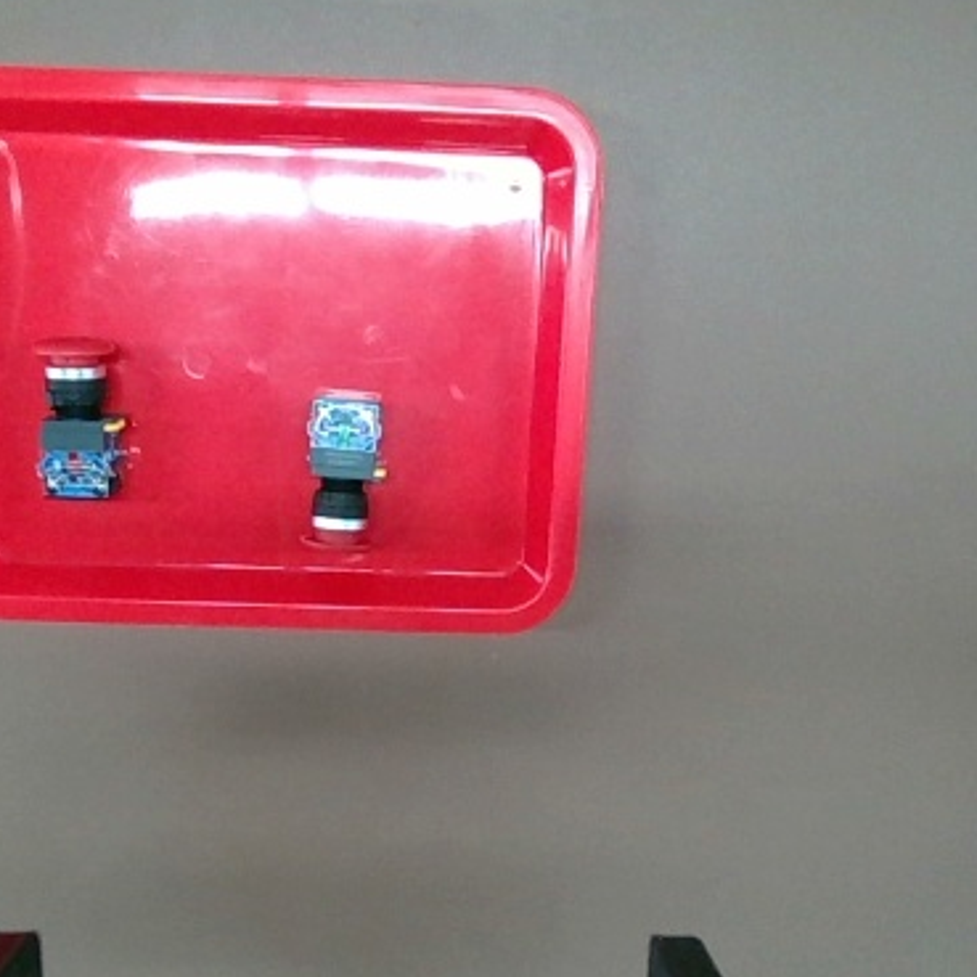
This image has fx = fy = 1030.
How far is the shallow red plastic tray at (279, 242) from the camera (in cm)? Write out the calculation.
Actual size ≈ 26.0 cm
Opposite edges: (229, 623), (249, 78)
Apparent size = √((249 - 229)² + (623 - 78)²) = 545 px
Depth = focal length · actual size / apparent size = 1030 · 26.0 / 545 = 49.1 cm
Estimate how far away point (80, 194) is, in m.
0.504
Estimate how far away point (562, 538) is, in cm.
52.4
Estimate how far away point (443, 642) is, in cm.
56.2
